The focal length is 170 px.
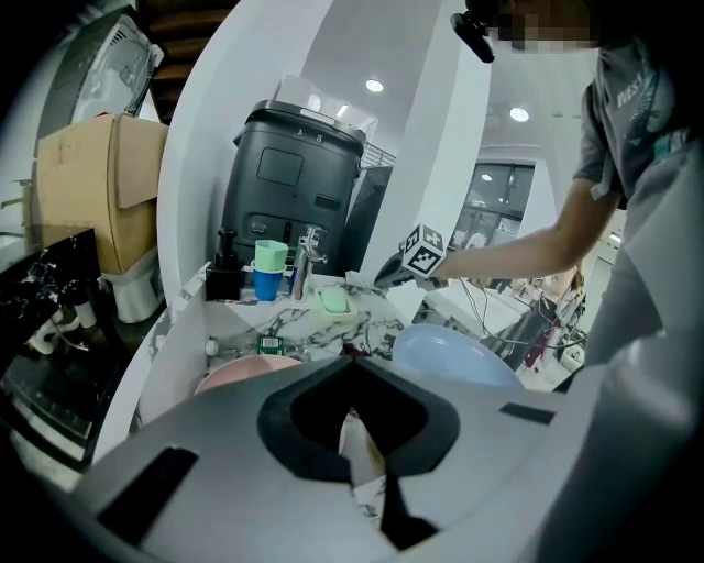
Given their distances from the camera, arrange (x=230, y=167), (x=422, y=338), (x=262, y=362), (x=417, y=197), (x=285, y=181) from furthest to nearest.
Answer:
(x=230, y=167)
(x=285, y=181)
(x=417, y=197)
(x=262, y=362)
(x=422, y=338)

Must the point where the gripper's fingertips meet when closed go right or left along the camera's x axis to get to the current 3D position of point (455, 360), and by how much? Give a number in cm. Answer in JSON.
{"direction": "right", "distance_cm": 17.5}

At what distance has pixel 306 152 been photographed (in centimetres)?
54.2

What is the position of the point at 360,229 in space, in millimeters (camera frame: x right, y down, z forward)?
(49, -318, 1029)

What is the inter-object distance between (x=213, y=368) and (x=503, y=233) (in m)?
6.361

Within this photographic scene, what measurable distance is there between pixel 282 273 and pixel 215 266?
13.7 cm

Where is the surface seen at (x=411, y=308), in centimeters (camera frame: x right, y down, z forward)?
(25.2, 12.5, 67.6)

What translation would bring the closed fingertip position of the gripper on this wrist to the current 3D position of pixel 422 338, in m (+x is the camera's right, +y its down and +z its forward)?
(0.113, 0.049, 0.154)

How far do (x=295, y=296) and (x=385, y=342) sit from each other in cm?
25.0

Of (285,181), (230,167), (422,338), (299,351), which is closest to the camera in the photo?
(422,338)

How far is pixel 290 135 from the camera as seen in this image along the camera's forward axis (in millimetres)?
491

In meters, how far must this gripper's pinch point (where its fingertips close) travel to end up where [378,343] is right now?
0.336

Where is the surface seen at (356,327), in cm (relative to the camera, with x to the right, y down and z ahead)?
(1.2, 13.3, 44.8)

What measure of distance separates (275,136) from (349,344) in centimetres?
77.2

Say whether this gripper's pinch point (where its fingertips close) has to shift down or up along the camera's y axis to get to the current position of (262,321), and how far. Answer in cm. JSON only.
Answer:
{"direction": "down", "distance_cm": 4.0}

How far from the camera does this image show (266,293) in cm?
33.0

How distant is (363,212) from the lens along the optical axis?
101.2 cm

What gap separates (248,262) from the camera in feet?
2.080

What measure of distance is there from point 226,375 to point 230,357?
0.261 feet

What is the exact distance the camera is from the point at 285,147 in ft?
1.657

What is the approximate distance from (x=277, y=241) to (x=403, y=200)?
520 millimetres

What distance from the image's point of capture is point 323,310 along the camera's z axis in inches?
13.80

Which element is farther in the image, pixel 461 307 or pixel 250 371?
pixel 461 307

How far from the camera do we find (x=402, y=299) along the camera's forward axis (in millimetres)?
628

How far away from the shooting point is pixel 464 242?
16.566 ft

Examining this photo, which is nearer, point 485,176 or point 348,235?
point 348,235

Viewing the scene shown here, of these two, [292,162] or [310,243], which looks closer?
[310,243]
